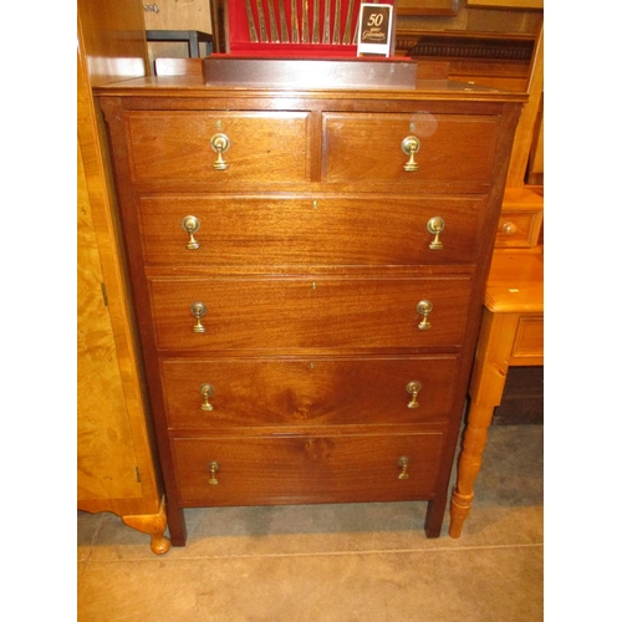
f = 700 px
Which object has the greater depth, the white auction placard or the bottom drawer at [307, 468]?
Comparing the bottom drawer at [307, 468] and the white auction placard, the more distant object is the bottom drawer.
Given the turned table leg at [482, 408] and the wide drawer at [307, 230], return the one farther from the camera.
Comparing the turned table leg at [482, 408] with the wide drawer at [307, 230], the object at greater depth is the turned table leg.
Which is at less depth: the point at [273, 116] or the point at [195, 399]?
From the camera's viewpoint, the closer of the point at [273, 116] and the point at [195, 399] is the point at [273, 116].
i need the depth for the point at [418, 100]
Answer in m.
From where the picture was taken, the point at [418, 100] is about 1.4 meters away.
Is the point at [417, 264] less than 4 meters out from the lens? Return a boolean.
true
